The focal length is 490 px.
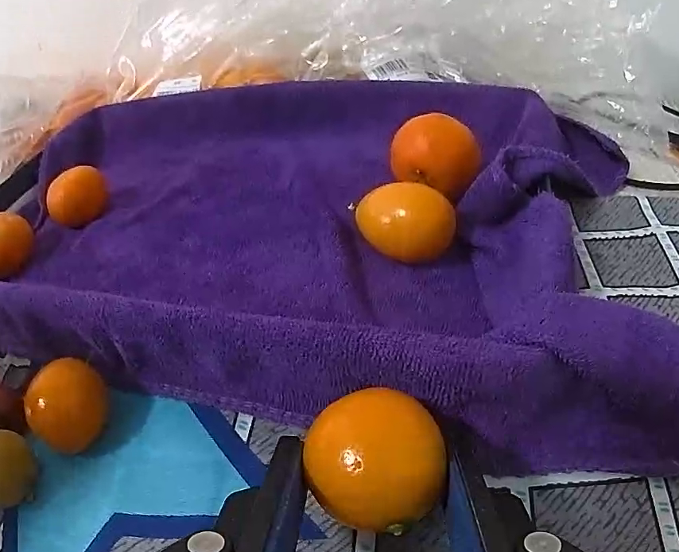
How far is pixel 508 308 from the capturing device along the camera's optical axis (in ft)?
0.479

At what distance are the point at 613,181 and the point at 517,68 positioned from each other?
5.25 inches

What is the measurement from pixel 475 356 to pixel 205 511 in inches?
3.51

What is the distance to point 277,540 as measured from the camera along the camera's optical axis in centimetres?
7.6

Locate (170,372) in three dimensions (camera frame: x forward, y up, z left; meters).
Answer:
(0.153, -0.031, 0.056)

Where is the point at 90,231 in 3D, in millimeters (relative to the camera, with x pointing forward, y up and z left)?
(251, 28, 140)

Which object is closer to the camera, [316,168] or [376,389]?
[376,389]

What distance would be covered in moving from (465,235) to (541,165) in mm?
43

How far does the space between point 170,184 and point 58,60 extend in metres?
0.353

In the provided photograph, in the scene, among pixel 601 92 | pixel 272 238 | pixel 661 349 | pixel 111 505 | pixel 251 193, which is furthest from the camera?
pixel 601 92

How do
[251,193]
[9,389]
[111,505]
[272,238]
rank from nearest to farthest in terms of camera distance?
[111,505] → [9,389] → [272,238] → [251,193]

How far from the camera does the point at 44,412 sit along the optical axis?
0.451 ft

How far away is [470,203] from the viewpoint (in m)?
0.190

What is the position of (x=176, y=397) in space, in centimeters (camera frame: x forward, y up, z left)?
(15.9, -4.1, 5.7)

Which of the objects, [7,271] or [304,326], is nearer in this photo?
[304,326]

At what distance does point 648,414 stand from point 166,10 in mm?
437

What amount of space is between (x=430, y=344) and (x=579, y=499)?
0.062 m

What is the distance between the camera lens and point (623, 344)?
11.1 cm

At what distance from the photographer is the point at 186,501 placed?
131 millimetres

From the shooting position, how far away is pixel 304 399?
0.454 feet

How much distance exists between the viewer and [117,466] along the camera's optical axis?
14.3 centimetres

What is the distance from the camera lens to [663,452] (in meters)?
0.110

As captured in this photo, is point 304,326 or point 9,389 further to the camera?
point 9,389
